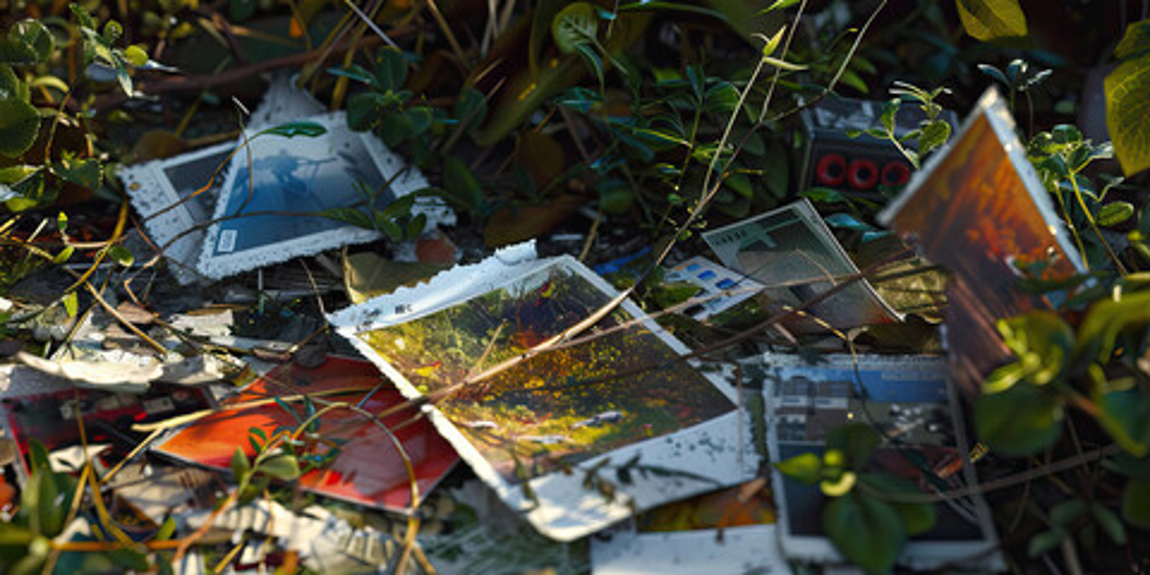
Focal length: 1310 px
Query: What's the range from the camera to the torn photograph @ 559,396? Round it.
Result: 38 cm
